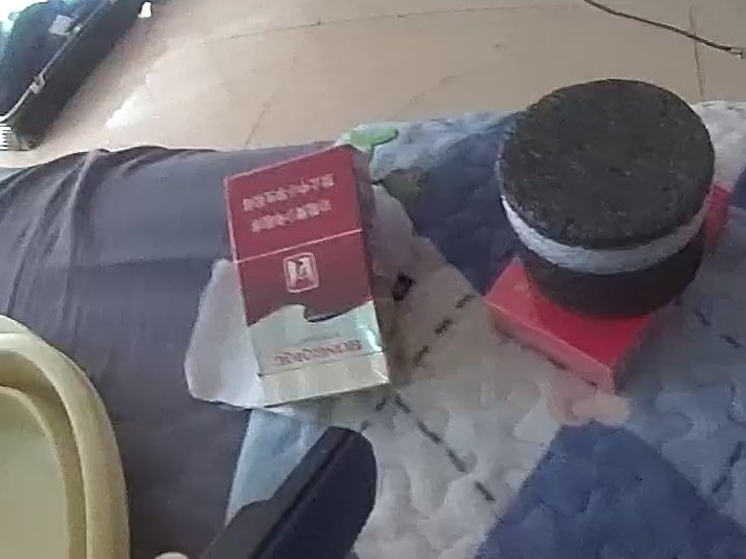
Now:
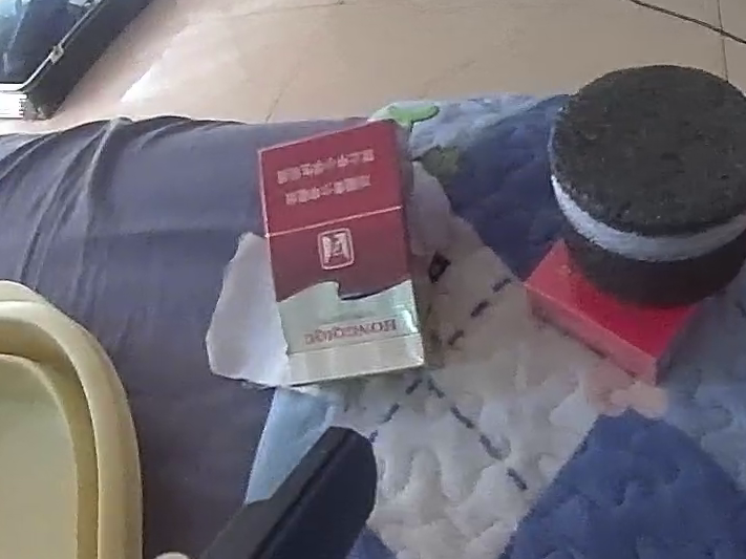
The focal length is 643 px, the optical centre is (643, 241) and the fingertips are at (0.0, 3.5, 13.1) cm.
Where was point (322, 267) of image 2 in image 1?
[289, 291]
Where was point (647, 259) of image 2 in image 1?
[596, 272]
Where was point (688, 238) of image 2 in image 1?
[634, 250]
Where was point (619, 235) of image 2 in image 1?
[566, 250]
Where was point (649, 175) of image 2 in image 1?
[594, 189]
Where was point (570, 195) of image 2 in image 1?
[517, 213]
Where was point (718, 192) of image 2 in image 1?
[661, 204]
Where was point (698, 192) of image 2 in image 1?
[642, 204]
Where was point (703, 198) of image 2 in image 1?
[647, 211]
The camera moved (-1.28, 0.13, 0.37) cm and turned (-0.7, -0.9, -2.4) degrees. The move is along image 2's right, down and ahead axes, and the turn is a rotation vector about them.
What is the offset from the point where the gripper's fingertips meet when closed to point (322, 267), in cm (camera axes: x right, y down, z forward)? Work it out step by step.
In image 1: (289, 291)
Lens distortion: too large to triangulate
Depth by eye: about 20.7 cm
Right of the camera: about -11.3 cm
Down from the camera: about 0.9 cm
From the fingertips = (right, down, depth) - fingertips = (-11.3, 0.9, 20.7) - (0.0, 3.5, 13.1) = (-11.3, -2.6, 7.6) cm
Would closing now pinch that exact spot? no
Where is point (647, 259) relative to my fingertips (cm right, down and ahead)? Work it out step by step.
In image 1: (596, 272)
Lens distortion: small
Without the rotation = (596, 272) rotated by (0.7, 0.9, 2.4) degrees = (605, 262)
Shift in x = 605 - 647 = -42 px
Pixels from centre = 605 - 643 = -38 px
Depth = (focal length * move right - pixels from centre * move ahead) / shift = (643 * (-1.28) - (-38) * 0.37) / (-42) = (-823.04 - (-14.06)) / (-42) = -808.98 / (-42) = 19.3 cm
Right of the camera = (x - centre x) * depth / focal length = (647 - 643) * 19.3 / 643 = 0.1 cm
Down from the camera = (y - centre y) * depth / focal length = (259 - 241) * 19.3 / 643 = 0.5 cm
From the fingertips = (right, down, depth) - fingertips = (0.1, 0.5, 19.3) - (0.0, 3.5, 13.1) = (0.1, -3.0, 6.2) cm
Would closing now pinch that exact spot? no
